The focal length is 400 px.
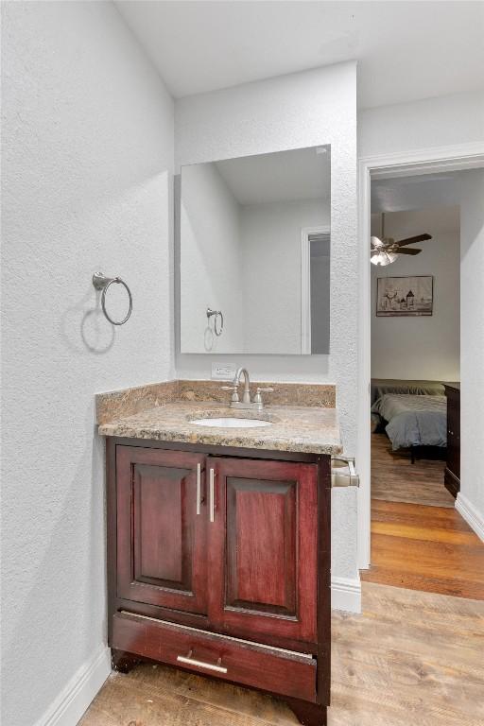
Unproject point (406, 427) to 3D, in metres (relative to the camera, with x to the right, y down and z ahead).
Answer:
(1.63, 0.65, 3.96)

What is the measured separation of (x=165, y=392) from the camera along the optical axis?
1.92m

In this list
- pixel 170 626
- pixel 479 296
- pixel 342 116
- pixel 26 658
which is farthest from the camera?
pixel 479 296

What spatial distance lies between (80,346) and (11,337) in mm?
280

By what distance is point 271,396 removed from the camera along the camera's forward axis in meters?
1.92

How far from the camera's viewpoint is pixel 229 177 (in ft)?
6.43

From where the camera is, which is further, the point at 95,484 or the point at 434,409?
the point at 434,409

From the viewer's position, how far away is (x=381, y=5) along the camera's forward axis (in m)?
1.50

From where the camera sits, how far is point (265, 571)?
124cm

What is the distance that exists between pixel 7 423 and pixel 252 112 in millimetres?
1752

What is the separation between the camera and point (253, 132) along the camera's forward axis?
1917 millimetres

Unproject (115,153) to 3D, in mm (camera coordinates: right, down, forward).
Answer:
(-480, -796, 1512)

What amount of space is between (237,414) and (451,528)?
182 centimetres

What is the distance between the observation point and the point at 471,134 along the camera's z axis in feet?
6.60

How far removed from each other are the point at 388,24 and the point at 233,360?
1533mm

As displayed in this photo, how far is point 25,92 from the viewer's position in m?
1.09

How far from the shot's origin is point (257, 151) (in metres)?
1.91

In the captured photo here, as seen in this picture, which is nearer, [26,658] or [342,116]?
[26,658]

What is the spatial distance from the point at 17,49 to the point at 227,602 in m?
1.72

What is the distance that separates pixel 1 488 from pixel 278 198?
162cm

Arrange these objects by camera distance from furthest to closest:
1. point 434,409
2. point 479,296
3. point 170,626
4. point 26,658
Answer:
point 434,409 → point 479,296 → point 170,626 → point 26,658

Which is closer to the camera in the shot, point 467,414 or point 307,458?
point 307,458

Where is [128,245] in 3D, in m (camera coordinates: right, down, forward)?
(-0.46, -0.48, 1.61)
